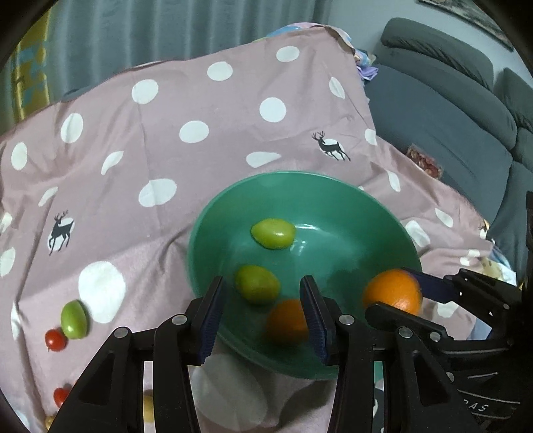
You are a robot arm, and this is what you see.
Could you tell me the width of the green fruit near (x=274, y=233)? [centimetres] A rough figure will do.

3

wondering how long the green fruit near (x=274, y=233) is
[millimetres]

50

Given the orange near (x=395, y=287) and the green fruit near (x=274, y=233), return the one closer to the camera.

orange

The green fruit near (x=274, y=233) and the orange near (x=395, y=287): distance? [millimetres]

145

